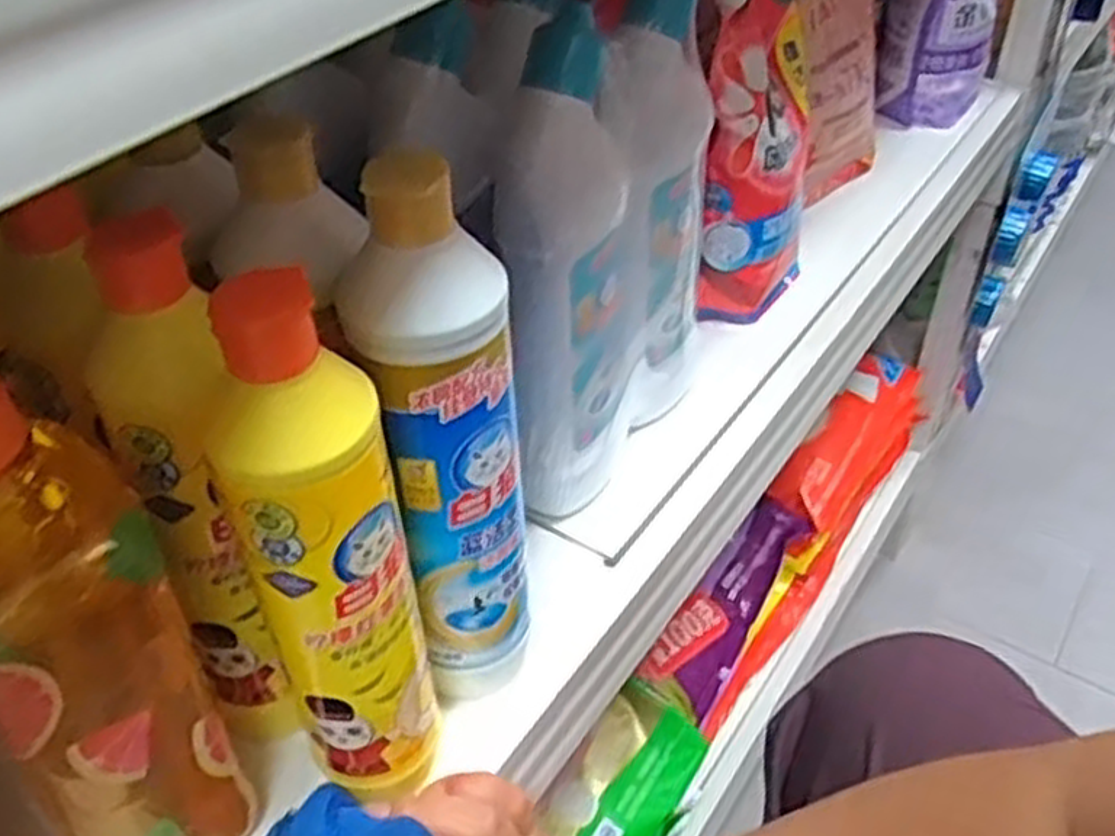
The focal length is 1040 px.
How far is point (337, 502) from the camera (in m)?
0.331
